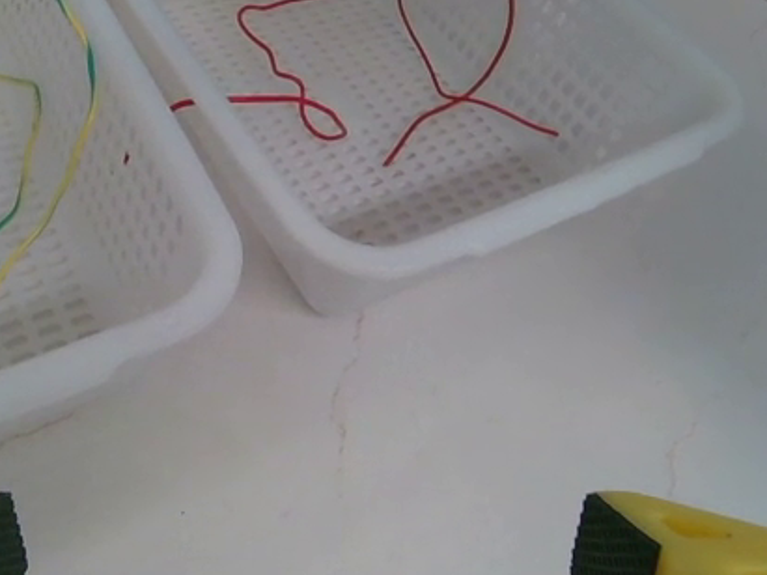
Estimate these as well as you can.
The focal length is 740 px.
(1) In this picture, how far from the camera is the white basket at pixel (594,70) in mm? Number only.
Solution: 424
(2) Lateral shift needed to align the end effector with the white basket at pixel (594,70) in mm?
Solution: right: 176
